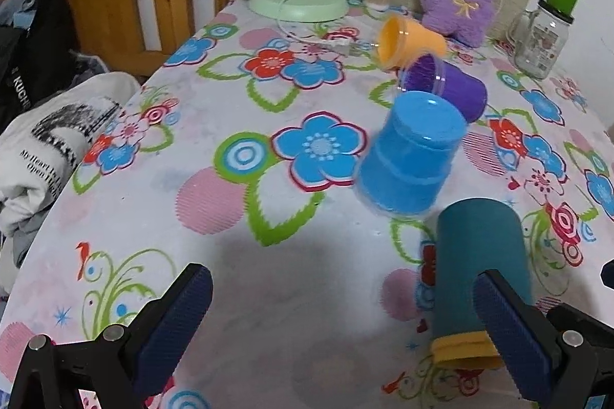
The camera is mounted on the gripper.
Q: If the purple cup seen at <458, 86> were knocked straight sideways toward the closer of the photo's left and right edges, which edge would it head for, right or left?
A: Right
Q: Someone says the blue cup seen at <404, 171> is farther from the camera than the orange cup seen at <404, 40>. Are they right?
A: No
